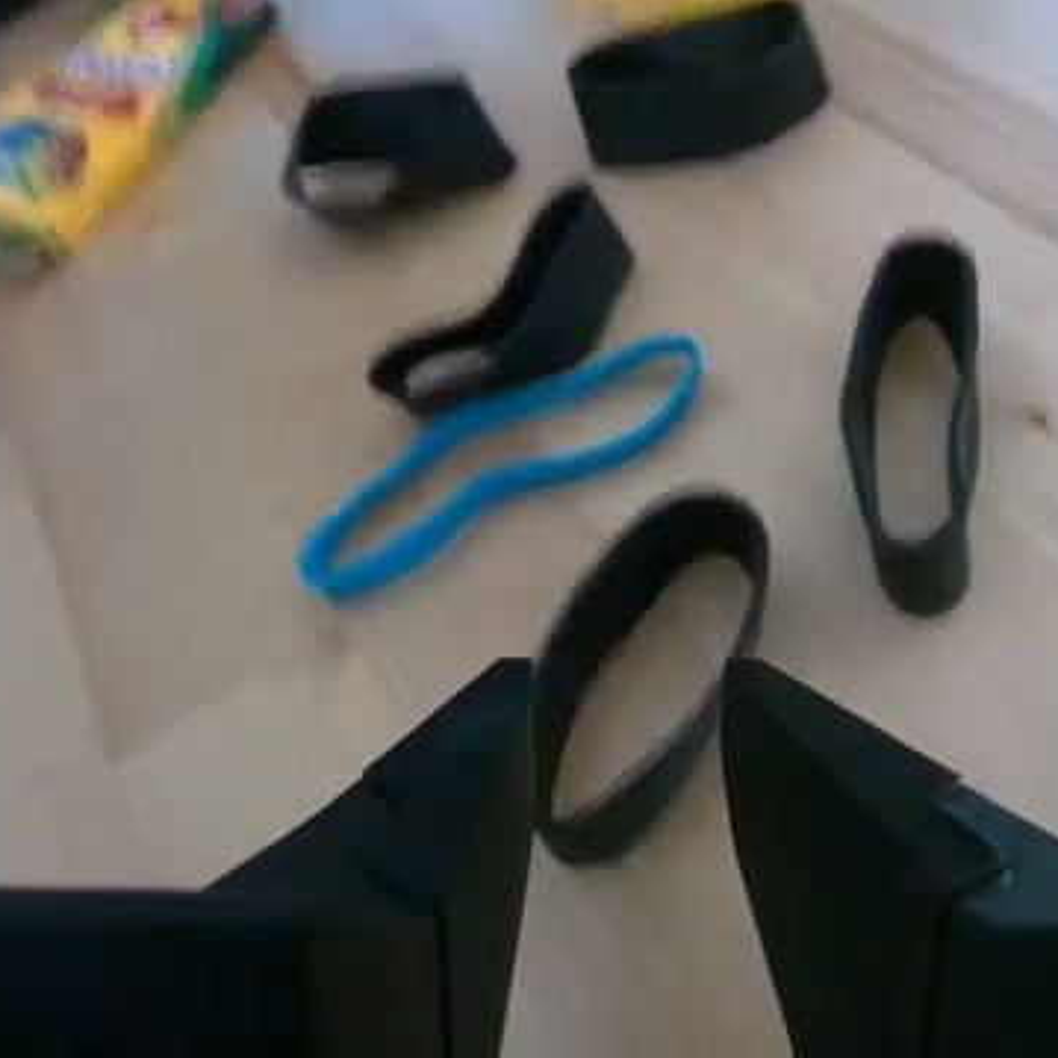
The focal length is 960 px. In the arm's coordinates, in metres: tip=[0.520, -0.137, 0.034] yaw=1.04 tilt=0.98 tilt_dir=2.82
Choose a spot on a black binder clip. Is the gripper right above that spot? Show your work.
Black binder clip: pixel (511, 307)
Going straight down, the gripper lands at: (673, 791)
Error right in the picture ≈ -0.020 m
Error up in the picture ≈ 0.088 m
Picture right, in the arm's axes = (cos(yaw), sin(yaw)) = (cos(1.04), sin(1.04)) = (0.506, 0.862)
Picture up, in the arm's axes = (-sin(yaw), cos(yaw)) = (-0.862, 0.506)
Move = error right * picture right + error up * picture up = -0.020 * (0.506, 0.862) + 0.088 * (-0.862, 0.506) = (-0.086, 0.027) m
New position = tip + move = (0.520, -0.137) + (-0.086, 0.027) = (0.434, -0.110) m
Distance to move = sqrt((-0.086)^2 + 0.027^2) = 0.090 m
Lined up (within 0.02 m)? 0.090 >= 0.02, so no
